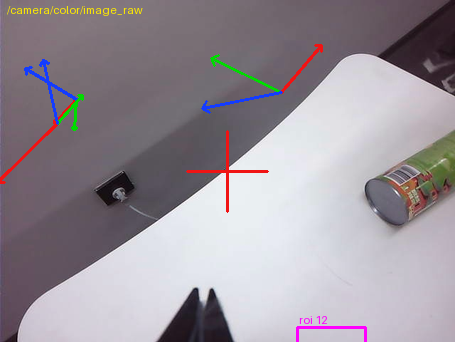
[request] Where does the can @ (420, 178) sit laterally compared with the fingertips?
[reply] 23 cm to the right
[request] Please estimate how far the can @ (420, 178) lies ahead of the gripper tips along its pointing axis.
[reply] approx. 27 cm
